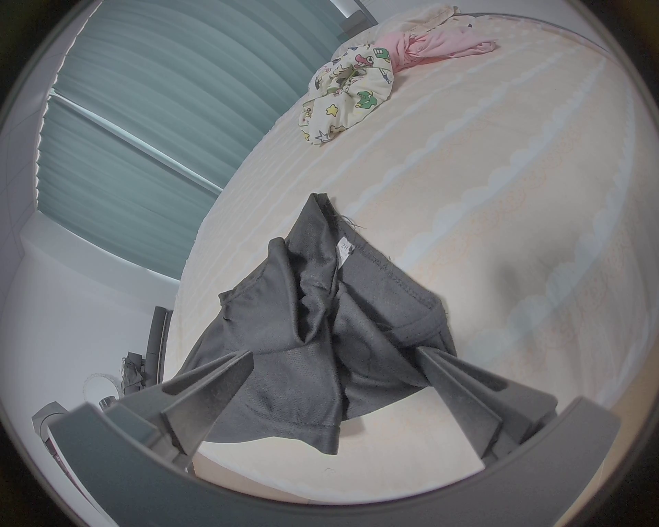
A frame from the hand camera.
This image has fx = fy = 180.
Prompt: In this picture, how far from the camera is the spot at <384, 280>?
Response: About 11.8 cm

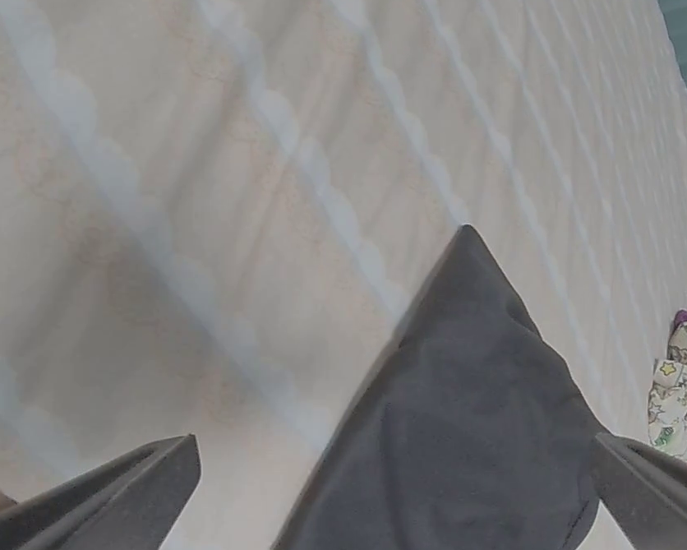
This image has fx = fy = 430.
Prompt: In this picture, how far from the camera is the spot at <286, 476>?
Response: About 18.2 cm

